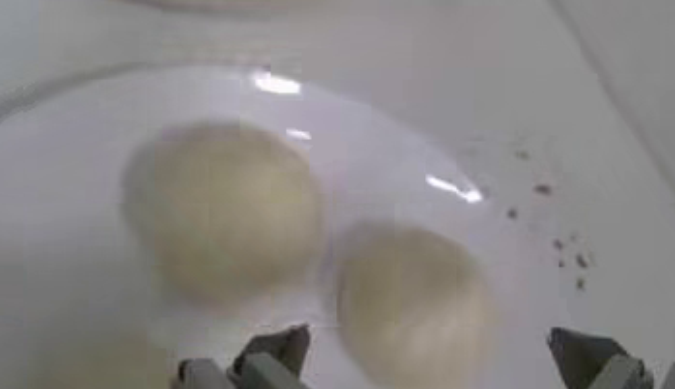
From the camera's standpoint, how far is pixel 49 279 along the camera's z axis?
0.853ft

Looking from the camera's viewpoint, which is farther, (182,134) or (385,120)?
(385,120)

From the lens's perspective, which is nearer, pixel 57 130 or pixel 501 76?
pixel 57 130

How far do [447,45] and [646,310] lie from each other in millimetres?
230

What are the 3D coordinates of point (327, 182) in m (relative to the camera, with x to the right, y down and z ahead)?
(-0.004, -0.006, 0.342)

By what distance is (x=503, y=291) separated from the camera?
360 millimetres

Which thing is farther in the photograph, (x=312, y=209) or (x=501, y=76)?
(x=501, y=76)

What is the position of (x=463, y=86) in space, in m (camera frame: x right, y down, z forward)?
(0.089, -0.076, 0.444)

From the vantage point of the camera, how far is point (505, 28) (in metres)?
0.506

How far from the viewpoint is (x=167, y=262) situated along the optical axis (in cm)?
28.8

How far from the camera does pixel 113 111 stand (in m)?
0.296

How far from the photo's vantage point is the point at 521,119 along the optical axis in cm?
45.4

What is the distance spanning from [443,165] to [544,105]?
0.154m

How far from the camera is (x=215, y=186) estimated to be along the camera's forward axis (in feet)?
1.026

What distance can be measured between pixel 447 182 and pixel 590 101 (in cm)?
21.3

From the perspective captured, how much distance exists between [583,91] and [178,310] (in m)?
0.376

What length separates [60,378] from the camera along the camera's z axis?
0.247 metres
